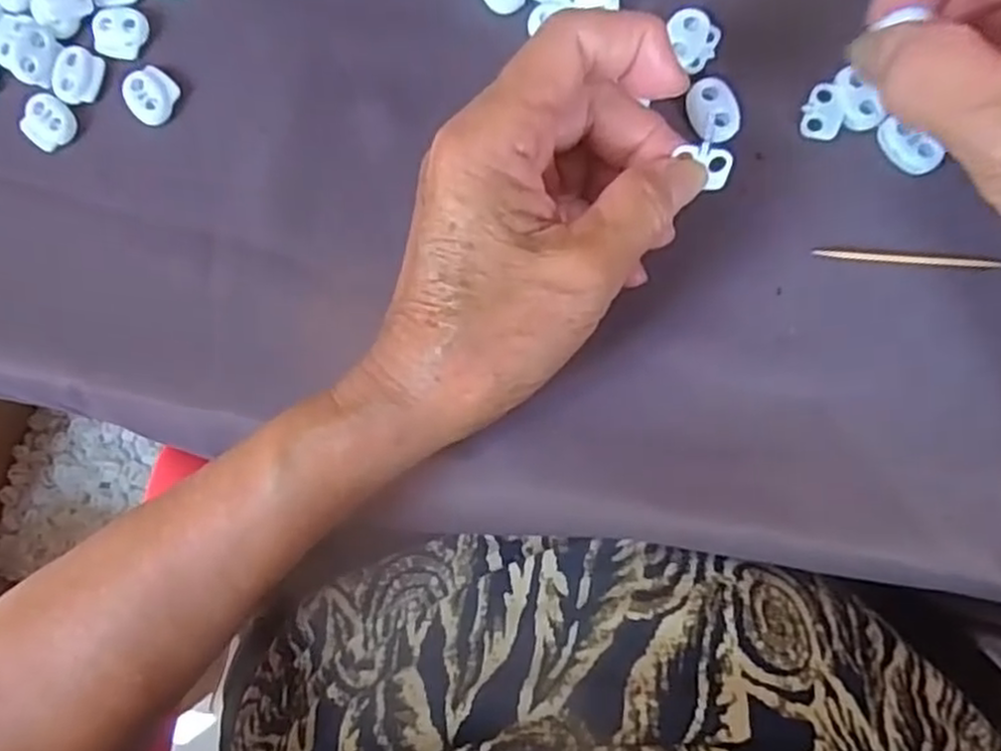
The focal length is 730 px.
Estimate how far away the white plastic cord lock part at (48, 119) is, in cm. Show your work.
Edges: (25, 104), (72, 141)
True size ~ 2.4 cm
Size in pixels = sqrt((72 - 25)**2 + (141 - 104)**2) = 60 px
Depth = focal length * true size / size in pixels = 730 * 2.4 / 60 = 29.2 cm
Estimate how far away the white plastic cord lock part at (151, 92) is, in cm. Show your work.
Edges: (126, 76), (172, 117)
True size ~ 2.4 cm
Size in pixels = sqrt((172 - 126)**2 + (117 - 76)**2) = 62 px
Depth = focal length * true size / size in pixels = 730 * 2.4 / 62 = 28.3 cm
